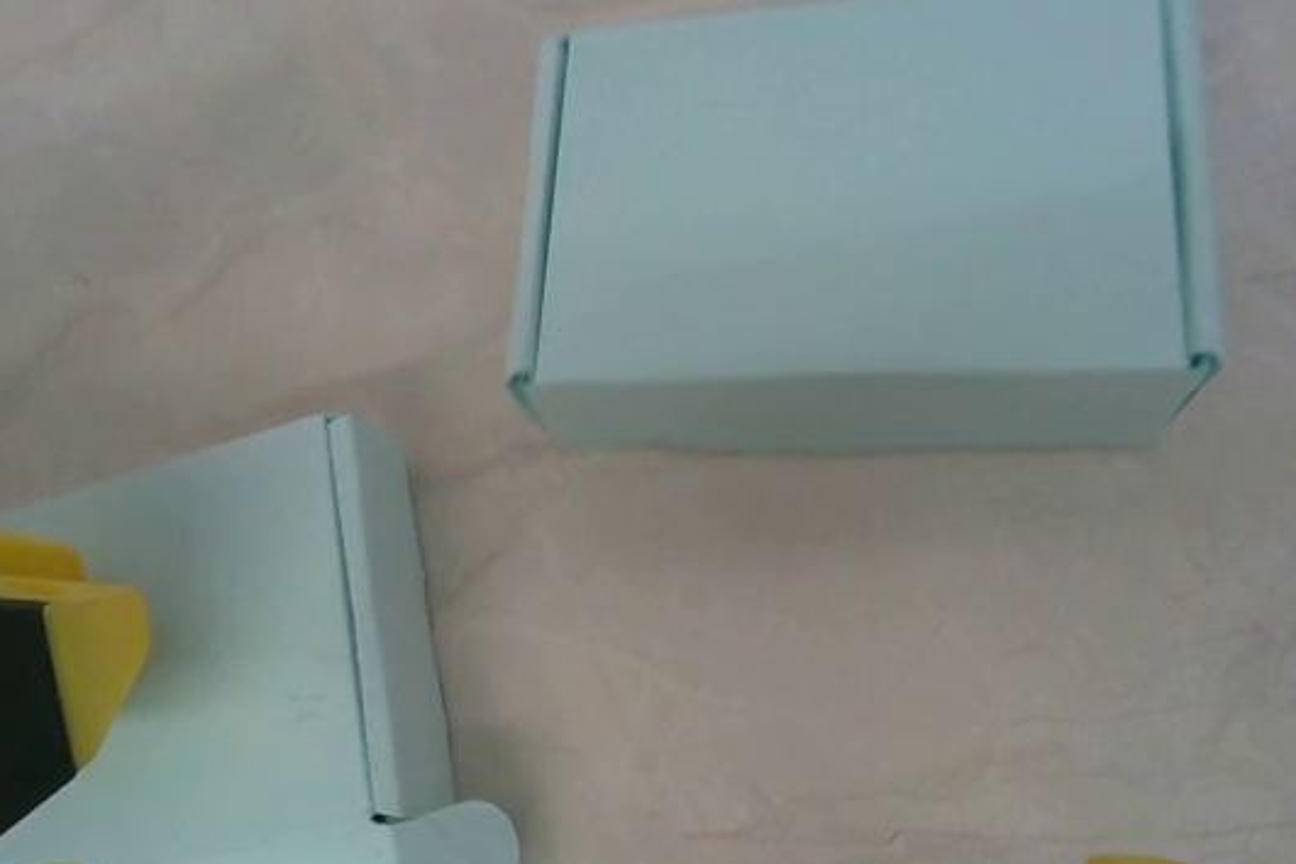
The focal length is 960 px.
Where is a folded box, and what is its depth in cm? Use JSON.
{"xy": [862, 194], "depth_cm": 22.1}
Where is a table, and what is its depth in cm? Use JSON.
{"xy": [826, 694], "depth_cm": 23.6}
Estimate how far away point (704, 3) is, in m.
0.295
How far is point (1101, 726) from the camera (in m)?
0.219
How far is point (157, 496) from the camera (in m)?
0.251
